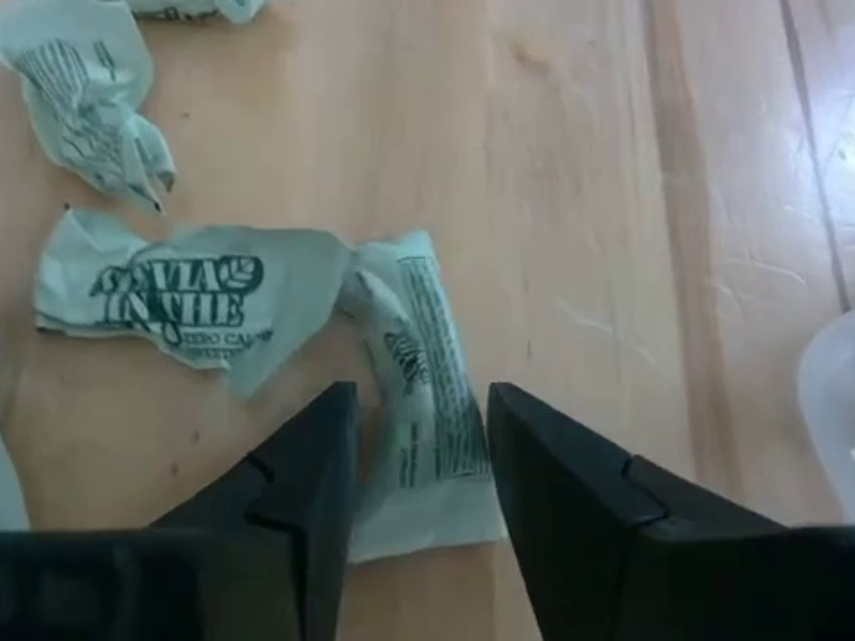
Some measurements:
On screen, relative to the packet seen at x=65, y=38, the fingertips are lower.
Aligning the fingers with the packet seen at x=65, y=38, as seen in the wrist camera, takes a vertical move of 0.07m up.
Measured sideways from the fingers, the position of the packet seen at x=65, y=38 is 0.07m left.
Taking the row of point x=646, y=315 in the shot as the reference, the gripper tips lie below it.
